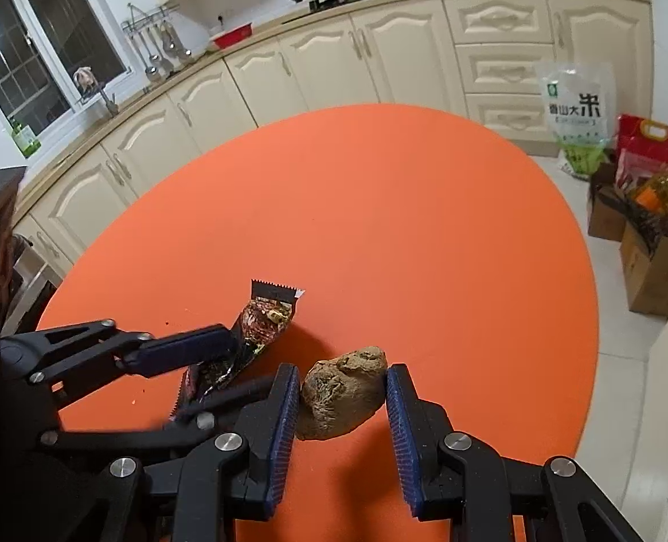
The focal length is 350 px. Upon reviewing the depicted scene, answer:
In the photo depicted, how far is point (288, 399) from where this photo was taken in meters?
0.097

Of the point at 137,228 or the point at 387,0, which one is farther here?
the point at 387,0

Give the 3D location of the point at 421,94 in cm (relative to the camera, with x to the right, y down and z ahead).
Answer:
(37.4, -77.2, 138.0)

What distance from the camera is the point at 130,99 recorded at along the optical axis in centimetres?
165.7

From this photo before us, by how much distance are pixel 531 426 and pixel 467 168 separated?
180 mm

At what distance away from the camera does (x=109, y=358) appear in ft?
0.434

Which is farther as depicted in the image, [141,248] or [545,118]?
[545,118]

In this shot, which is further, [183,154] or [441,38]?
[183,154]

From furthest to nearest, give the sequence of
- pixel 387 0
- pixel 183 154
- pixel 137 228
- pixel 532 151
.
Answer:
pixel 183 154 > pixel 532 151 > pixel 387 0 > pixel 137 228

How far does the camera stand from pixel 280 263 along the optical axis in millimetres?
226

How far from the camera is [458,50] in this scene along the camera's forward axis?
113.9 cm

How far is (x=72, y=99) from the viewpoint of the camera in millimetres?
1448

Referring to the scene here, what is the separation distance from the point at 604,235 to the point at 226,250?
1.182 meters

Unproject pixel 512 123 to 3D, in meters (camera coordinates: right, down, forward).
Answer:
(0.745, -0.628, 1.266)

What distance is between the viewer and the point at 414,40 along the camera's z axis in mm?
1197

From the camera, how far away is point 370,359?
0.115m

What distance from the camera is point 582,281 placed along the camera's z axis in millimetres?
141

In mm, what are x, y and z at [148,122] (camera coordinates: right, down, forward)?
(-860, -694, 1386)

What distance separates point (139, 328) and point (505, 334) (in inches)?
9.45

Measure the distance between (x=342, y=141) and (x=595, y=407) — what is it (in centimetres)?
82.1

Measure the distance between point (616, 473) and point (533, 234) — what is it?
2.541 feet

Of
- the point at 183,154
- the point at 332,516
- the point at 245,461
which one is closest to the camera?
the point at 245,461

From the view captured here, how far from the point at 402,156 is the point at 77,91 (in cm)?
216.9
